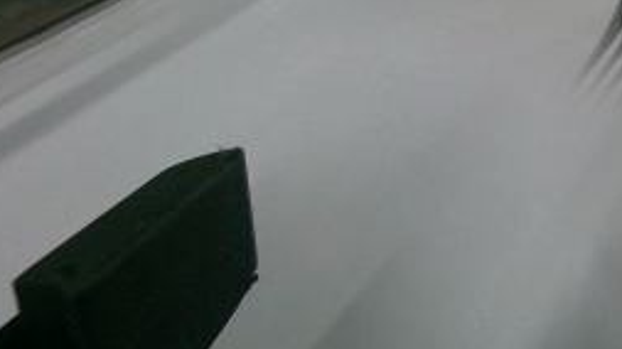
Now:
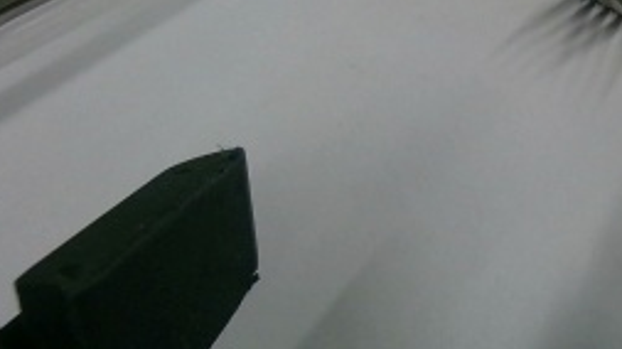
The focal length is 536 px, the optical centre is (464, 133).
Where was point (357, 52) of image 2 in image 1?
[392, 62]
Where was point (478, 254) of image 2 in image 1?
[511, 258]
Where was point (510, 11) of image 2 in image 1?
[538, 23]
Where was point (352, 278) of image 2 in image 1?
[390, 279]
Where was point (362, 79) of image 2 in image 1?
[397, 88]
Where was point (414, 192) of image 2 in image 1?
[448, 198]
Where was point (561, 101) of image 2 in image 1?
[590, 112]
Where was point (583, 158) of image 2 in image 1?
[612, 167]
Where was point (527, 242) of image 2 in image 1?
[558, 247]
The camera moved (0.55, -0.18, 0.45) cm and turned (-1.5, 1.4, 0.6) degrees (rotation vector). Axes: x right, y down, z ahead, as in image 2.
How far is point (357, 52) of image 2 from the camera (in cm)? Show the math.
In image 1: (392, 62)
Lens distortion: small
Without the rotation = (392, 62) rotated by (1.5, -1.4, -0.6) degrees = (377, 48)
Parallax in x = 377 - 357 = 20 px
Pixels from centre = 377 - 464 = -87 px
Depth = (focal length × move right - pixels from centre × move ahead) / parallax = (536 × 0.55 - (-87) × 0.45) / 20 = (294.8 - (-39.15)) / 20 = 333.95 / 20 = 16.7 cm
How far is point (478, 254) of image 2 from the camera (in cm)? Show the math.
In image 1: (511, 258)
Lens distortion: small
Without the rotation = (511, 258) rotated by (1.5, -1.4, -0.6) degrees = (499, 243)
Parallax in x = 499 - 478 = 21 px
Pixels from centre = 499 - 464 = 35 px
Depth = (focal length × move right - pixels from centre × move ahead) / parallax = (536 × 0.55 - 35 × 0.45) / 21 = (294.8 - 15.75) / 21 = 279.05 / 21 = 13.3 cm
